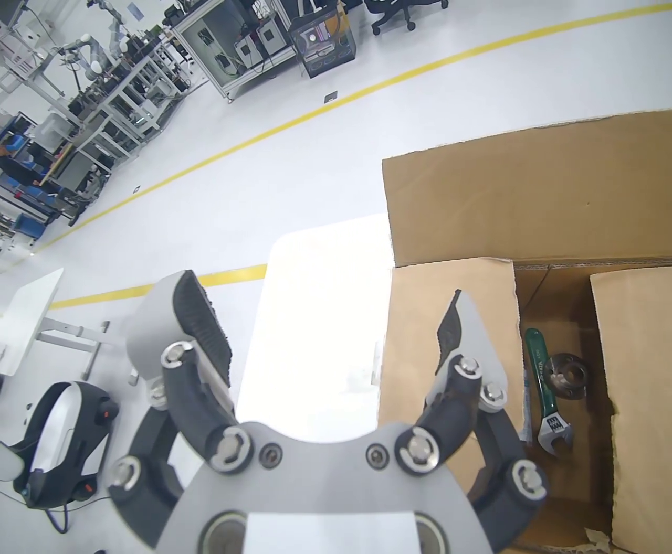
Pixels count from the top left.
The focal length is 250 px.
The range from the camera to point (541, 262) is 9.7 in.
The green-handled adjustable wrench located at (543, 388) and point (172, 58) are 249.6 in apart.
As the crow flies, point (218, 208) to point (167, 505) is 88.5 in.
